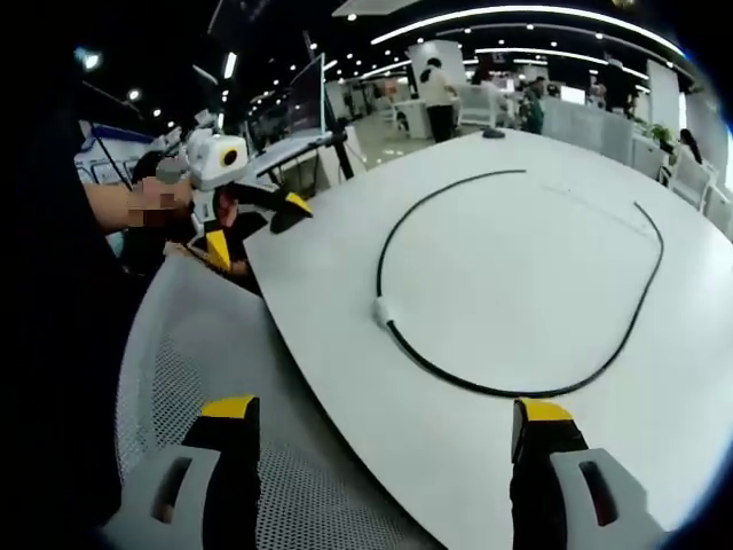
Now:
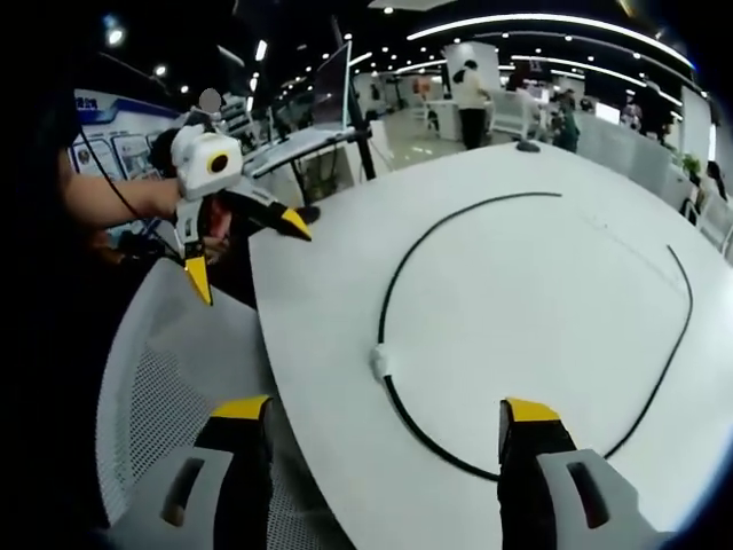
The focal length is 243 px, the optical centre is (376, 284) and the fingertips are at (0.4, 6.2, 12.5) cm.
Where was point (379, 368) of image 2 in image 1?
[381, 316]
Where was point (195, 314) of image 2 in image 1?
[206, 305]
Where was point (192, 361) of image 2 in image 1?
[207, 350]
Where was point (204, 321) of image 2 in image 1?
[215, 312]
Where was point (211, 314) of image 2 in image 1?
[221, 304]
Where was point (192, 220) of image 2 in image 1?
[208, 205]
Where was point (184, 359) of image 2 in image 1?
[200, 349]
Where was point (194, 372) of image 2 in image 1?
[209, 361]
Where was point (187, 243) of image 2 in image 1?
[206, 222]
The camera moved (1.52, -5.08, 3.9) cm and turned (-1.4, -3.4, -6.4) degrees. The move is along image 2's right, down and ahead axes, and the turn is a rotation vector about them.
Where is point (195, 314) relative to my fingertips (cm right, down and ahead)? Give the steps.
Match in image 1: (206, 305)
Lens distortion: too large to triangulate
Depth: about 23.4 cm
Right of the camera: about -22.1 cm
Down from the camera: about 3.7 cm
Offset = (right, down, depth) - fingertips = (-22.1, 3.7, 23.4) - (0.4, 6.2, 12.5) = (-22.5, -2.5, 10.9) cm
Between the fingers? no
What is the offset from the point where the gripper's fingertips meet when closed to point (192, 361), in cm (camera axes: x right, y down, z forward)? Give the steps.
Match in image 1: (207, 350)
Lens distortion: too large to triangulate
Depth: about 19.4 cm
Right of the camera: about -19.5 cm
Down from the camera: about 8.2 cm
Offset = (right, down, depth) - fingertips = (-19.5, 8.2, 19.4) - (0.4, 6.2, 12.5) = (-19.9, 2.0, 6.9) cm
Between the fingers? no
